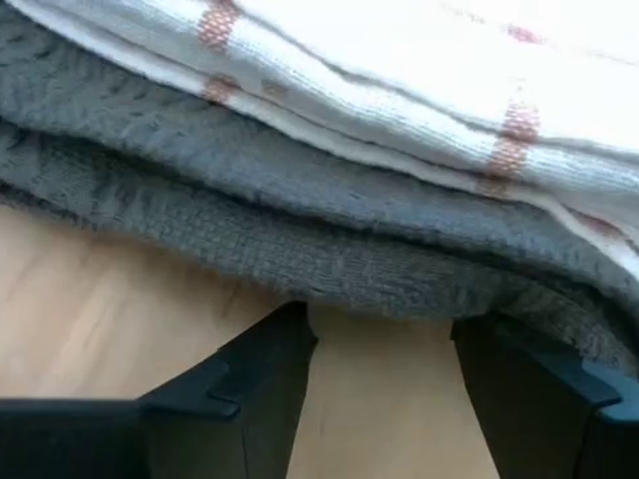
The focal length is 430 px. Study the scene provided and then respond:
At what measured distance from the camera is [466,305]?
0.277 ft

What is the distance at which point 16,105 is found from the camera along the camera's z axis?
8.5cm

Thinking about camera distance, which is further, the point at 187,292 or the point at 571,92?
the point at 187,292

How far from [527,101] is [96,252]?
3.95 inches

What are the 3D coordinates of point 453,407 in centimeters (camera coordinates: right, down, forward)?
(3.4, 4.2, 10.7)

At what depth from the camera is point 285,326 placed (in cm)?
8.6

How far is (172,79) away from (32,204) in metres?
0.044

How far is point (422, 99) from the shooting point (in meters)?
0.077

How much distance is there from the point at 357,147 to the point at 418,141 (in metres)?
0.012

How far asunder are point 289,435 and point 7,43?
0.326 feet

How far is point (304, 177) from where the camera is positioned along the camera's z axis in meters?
0.083

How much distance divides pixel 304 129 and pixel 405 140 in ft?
0.066

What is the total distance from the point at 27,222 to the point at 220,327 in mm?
53

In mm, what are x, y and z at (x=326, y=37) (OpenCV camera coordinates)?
(1, -36, 77)

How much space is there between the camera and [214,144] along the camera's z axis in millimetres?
84

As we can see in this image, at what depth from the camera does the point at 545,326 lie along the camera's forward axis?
8.4 centimetres

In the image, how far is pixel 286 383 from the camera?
3.21 inches

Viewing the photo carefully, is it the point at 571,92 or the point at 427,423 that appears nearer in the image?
the point at 571,92

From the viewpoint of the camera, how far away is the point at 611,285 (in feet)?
0.254

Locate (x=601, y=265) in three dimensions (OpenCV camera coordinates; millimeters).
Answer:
(53, 5, 79)

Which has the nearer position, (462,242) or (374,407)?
(462,242)
